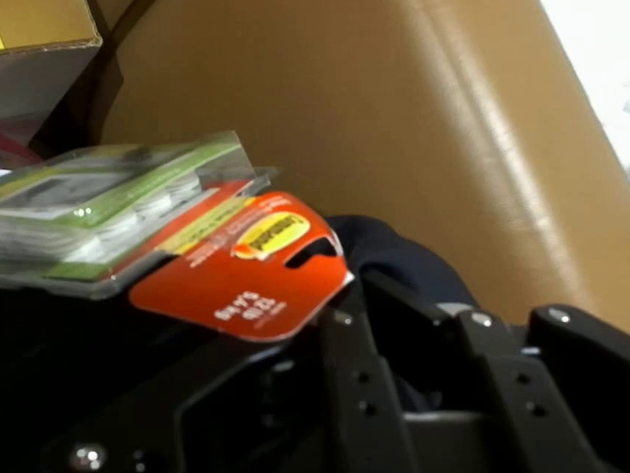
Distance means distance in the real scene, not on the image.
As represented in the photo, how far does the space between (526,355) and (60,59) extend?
45.5cm

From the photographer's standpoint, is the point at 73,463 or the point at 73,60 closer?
the point at 73,463

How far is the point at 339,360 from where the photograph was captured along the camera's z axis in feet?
0.35

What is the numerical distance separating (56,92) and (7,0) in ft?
0.47

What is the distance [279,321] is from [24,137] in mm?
534

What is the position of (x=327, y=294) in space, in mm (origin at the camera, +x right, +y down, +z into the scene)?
(3, 15, 142)

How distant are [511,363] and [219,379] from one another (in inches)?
2.14

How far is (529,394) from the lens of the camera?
0.10 meters

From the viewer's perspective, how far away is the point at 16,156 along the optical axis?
20.47 inches

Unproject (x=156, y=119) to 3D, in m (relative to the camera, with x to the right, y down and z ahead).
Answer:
(-0.145, -0.107, 0.486)

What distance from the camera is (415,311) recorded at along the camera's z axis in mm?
135

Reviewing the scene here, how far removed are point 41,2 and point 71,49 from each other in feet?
0.36

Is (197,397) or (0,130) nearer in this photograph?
(197,397)

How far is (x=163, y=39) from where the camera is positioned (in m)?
0.46

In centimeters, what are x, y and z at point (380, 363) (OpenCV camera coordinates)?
(1.2, 2.4, 10.3)

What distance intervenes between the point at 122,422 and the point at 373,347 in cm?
5.1

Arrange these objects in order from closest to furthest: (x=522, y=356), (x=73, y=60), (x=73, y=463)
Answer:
(x=73, y=463), (x=522, y=356), (x=73, y=60)

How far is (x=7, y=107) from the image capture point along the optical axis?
0.48 meters

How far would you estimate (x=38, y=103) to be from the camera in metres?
0.50

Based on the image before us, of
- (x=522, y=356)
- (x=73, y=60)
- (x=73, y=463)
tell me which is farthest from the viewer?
(x=73, y=60)

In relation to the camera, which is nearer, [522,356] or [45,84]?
[522,356]

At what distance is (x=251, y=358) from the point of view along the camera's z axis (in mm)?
110

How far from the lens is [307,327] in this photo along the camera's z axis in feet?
0.43
